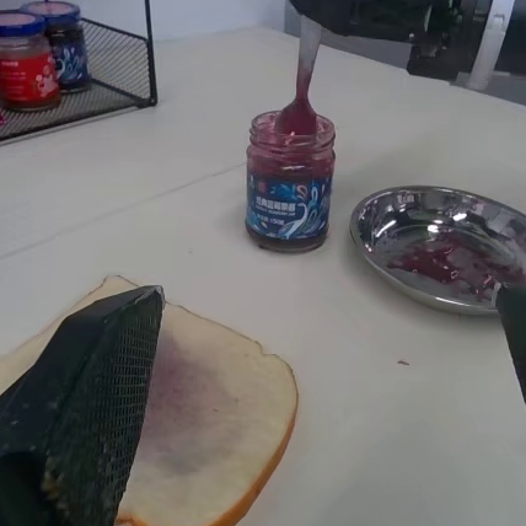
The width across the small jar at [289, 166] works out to 54mm.
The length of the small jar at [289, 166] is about 77mm.
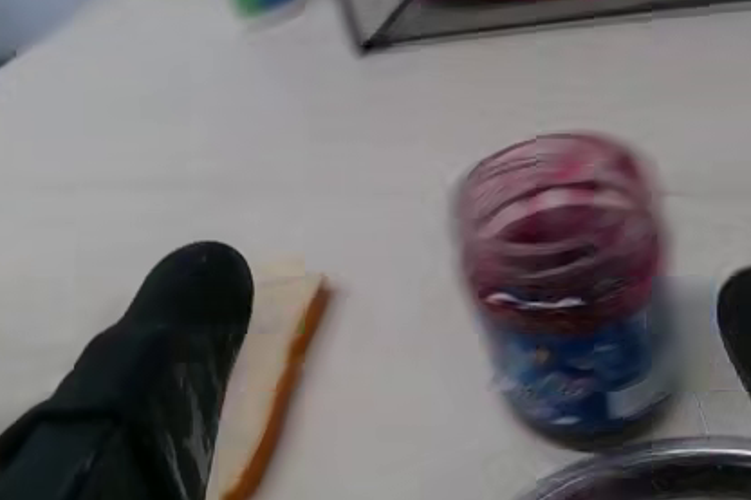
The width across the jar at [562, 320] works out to 50mm.
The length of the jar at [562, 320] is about 92mm.
